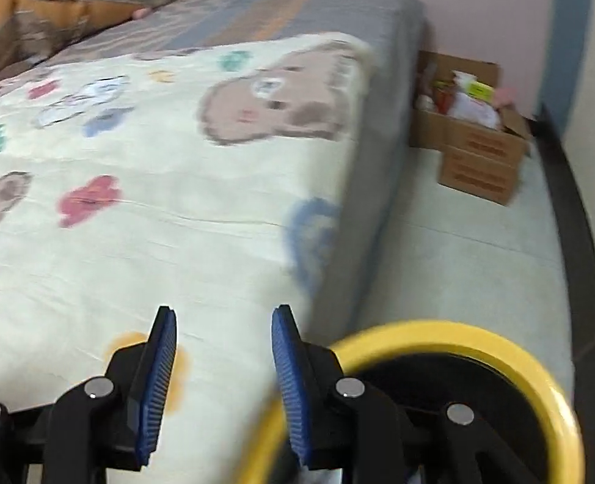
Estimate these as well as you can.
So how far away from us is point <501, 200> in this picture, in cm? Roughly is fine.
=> Estimated at 118 cm.
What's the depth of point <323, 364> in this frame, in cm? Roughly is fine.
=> Maybe 10 cm.
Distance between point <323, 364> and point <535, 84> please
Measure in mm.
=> Estimated: 1788 mm.
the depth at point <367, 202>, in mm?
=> About 544 mm from the camera.
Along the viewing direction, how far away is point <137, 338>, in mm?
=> Estimated at 246 mm.
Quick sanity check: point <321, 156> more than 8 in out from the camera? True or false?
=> True
